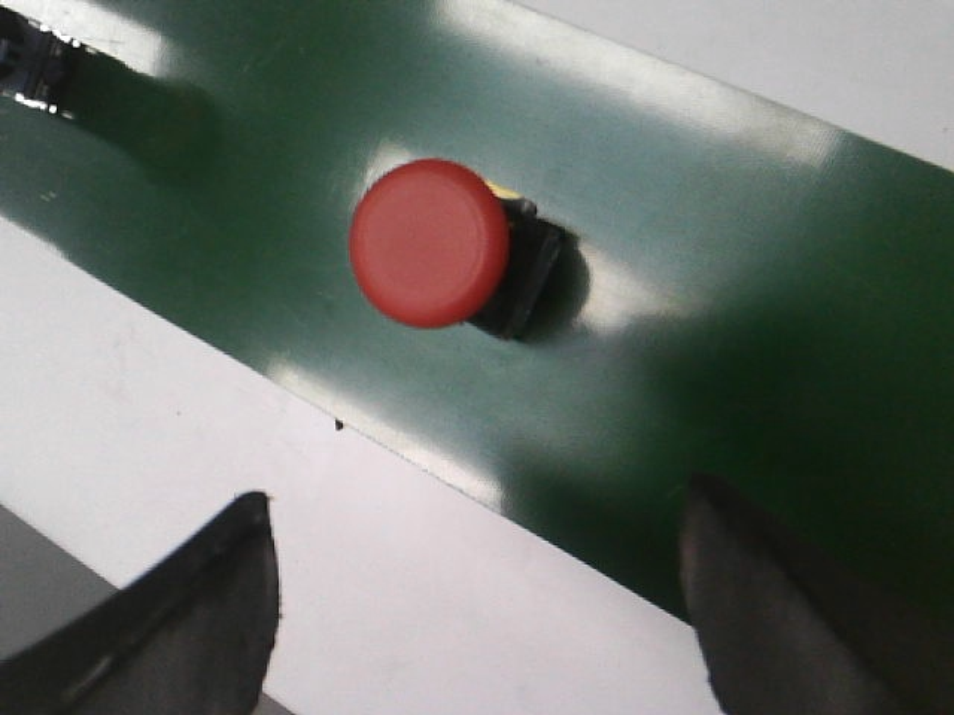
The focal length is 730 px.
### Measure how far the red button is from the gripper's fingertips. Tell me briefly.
I'd put it at 8.0 centimetres.

